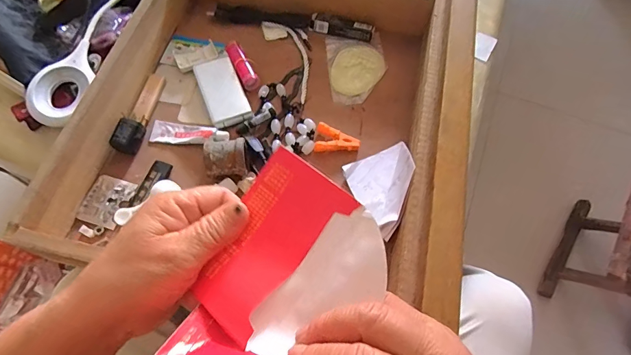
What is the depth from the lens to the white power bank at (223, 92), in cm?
50.5
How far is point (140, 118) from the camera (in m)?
0.476
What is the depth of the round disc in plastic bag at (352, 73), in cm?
53.9
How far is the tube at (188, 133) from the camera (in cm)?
48.0
